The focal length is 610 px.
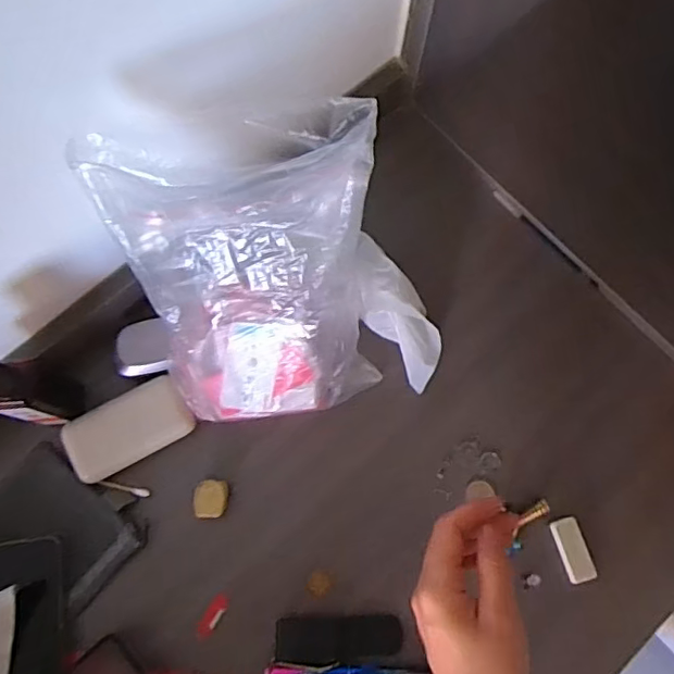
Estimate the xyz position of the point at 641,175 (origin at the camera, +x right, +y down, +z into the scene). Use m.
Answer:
(0.299, -0.159, 0.601)

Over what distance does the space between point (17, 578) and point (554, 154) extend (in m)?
0.607

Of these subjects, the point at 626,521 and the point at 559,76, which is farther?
the point at 559,76

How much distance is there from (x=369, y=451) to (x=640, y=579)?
0.792ft

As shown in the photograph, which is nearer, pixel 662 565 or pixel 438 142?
pixel 662 565

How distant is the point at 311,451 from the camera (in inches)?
21.29

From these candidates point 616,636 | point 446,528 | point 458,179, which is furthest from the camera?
point 458,179

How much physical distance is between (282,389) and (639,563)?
1.058ft

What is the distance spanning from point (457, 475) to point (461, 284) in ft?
0.562

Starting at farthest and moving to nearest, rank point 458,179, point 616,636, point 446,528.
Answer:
point 458,179 > point 616,636 > point 446,528

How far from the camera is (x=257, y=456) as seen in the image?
0.531 m

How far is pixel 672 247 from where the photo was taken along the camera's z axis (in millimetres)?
573

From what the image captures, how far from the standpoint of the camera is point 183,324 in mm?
416

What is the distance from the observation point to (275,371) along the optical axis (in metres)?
0.471

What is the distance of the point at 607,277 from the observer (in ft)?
1.848

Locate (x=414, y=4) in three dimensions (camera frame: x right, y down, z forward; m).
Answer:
(0.063, -0.268, 0.494)

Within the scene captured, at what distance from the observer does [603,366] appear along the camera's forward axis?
1.756 ft

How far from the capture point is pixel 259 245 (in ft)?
1.290

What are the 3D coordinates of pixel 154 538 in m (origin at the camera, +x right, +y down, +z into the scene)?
(-0.149, 0.165, 0.501)

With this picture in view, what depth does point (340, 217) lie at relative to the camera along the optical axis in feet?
1.285

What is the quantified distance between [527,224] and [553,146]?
9.3 cm

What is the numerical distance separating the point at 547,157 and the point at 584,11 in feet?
0.588

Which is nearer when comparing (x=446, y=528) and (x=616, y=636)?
(x=446, y=528)
